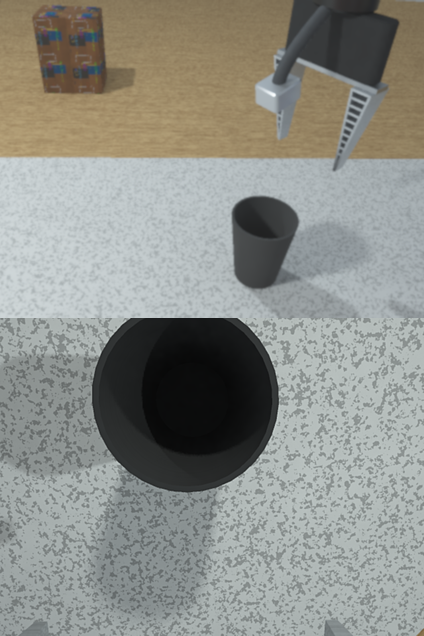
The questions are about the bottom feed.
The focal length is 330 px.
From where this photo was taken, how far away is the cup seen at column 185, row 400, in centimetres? It's 24.1cm away.
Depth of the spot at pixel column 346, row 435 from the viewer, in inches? Roughly 10.0in from the viewpoint.
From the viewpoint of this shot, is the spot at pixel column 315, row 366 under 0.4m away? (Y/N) Y
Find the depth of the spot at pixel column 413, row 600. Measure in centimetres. 28.9cm.
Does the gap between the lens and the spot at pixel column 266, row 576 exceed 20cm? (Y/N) Y
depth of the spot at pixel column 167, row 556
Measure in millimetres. The camera is 273mm from the spot at pixel column 167, row 556.
